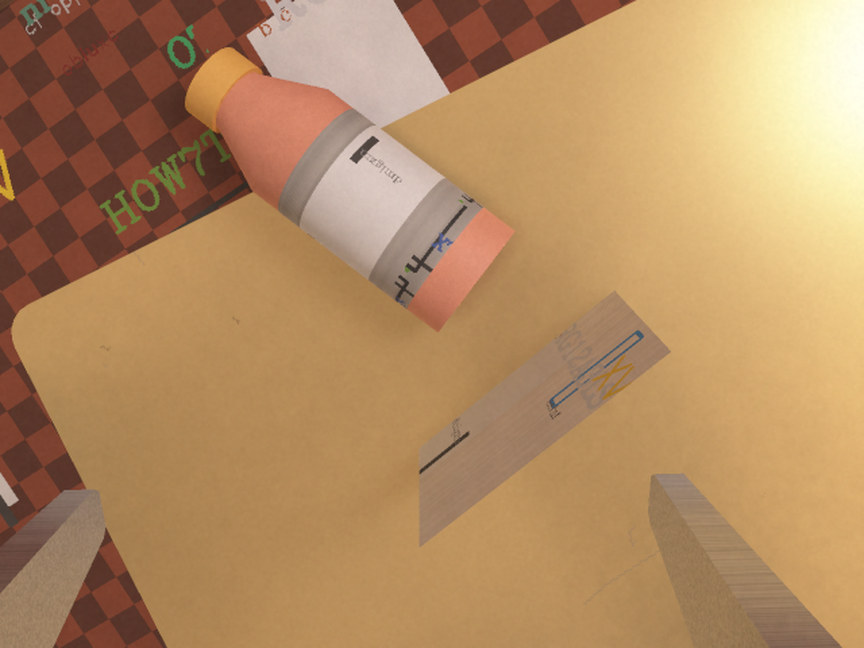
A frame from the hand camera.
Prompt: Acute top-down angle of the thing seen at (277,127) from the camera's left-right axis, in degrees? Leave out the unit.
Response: 37

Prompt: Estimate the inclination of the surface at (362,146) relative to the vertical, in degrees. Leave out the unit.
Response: 48

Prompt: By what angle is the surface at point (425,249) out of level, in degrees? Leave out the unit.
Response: 3

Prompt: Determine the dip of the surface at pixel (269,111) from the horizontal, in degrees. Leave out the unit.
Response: 29

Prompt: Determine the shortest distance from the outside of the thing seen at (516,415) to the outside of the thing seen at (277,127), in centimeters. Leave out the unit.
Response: 4

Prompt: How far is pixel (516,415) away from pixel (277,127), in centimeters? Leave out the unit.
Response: 14

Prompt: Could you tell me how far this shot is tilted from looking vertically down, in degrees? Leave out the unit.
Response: 10

